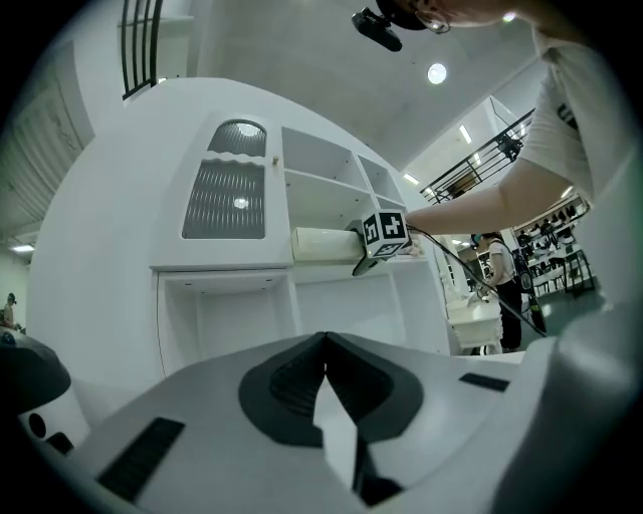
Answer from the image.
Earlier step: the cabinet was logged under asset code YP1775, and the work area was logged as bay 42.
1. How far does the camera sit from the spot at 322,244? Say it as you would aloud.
Thirty-four centimetres
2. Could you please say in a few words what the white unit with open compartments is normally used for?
Storing or displaying things
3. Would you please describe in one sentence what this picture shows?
A fisheye view from a gripper shows a white cabinet with open shelves and a ribbed-panel door, with a person reaching in from the right and another person standing in the background.
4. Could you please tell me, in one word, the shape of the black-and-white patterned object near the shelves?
Cube
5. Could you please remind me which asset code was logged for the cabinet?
Asset code YP1775
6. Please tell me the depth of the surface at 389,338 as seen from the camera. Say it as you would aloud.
Seventy-one centimetres
